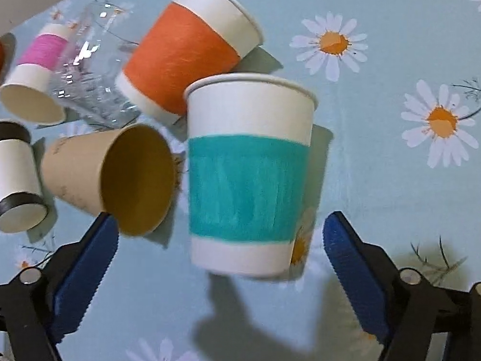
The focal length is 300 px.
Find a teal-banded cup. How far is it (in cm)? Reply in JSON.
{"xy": [246, 176], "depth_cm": 12.8}
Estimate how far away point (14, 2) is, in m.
0.75
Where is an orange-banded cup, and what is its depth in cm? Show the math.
Pixel: (188, 56)
Opposite edges: (139, 108), (234, 0)
Size in pixels = √((234 − 139)² + (108 − 0)²) = 144 px
Actual size ≈ 9.0 cm
Distance from the camera = focal length × actual size / size in pixels = 300 × 9.0 / 144 = 18.8 cm
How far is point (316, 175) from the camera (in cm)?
17.8
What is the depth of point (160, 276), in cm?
18.9
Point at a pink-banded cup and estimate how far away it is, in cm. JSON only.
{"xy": [37, 70], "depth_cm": 23.1}
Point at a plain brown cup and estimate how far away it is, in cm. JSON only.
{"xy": [121, 176], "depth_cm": 18.4}
